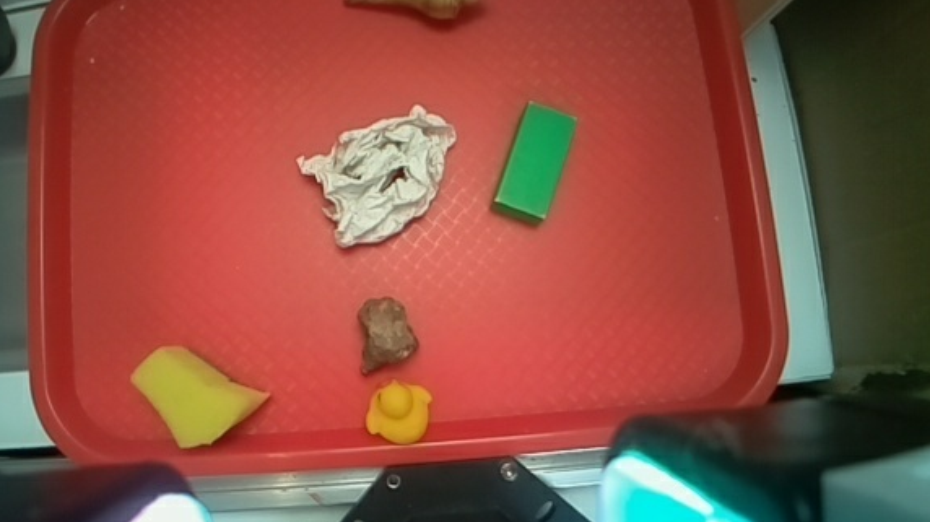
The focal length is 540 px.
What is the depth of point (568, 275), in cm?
33.2
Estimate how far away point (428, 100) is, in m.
0.34
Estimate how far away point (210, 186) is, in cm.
33.5
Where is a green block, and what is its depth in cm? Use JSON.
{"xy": [535, 161], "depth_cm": 32.9}
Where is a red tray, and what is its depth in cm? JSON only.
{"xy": [699, 202], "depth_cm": 33.8}
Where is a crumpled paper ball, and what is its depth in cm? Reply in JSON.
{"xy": [381, 171], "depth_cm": 32.8}
